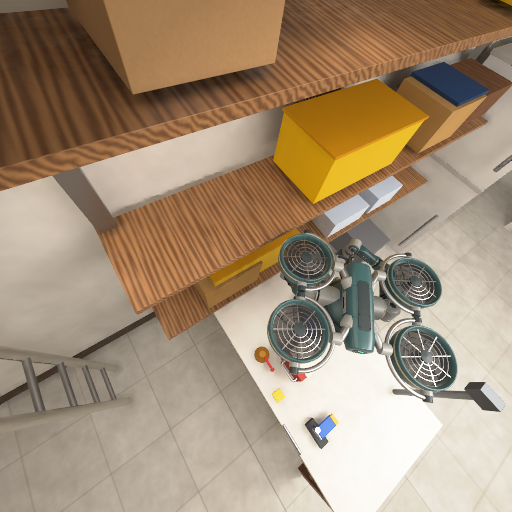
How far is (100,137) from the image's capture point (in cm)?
38.3

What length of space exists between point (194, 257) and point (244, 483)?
207.6cm

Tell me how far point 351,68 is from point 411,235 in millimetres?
2710

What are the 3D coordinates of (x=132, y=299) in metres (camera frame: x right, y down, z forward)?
(-0.489, 0.172, 0.957)

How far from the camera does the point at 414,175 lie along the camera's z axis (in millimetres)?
2521

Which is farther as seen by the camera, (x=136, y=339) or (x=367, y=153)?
(x=136, y=339)

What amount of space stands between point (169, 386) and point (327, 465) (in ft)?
4.859

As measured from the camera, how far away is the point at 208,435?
2099 millimetres

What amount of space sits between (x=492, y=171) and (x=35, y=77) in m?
2.930

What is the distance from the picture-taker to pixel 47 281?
130.2cm

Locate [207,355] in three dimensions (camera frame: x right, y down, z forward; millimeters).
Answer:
(-480, 985, 2392)

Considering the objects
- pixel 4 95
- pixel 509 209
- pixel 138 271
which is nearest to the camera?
pixel 4 95

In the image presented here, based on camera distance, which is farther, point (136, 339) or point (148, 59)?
point (136, 339)

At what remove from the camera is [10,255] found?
3.470ft

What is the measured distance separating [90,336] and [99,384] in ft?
1.548

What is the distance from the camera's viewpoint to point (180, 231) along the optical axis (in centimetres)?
112.6

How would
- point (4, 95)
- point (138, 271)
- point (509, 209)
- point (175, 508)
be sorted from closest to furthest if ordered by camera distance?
point (4, 95)
point (138, 271)
point (175, 508)
point (509, 209)

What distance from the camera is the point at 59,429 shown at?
1.999m

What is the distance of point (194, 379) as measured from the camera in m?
2.282

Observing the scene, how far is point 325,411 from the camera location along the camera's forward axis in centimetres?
149.3

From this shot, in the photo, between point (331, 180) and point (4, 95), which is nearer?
point (4, 95)

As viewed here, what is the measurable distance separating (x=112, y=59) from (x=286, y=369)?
164.7cm

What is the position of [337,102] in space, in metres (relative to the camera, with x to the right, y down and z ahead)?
(0.402, -0.757, 1.191)
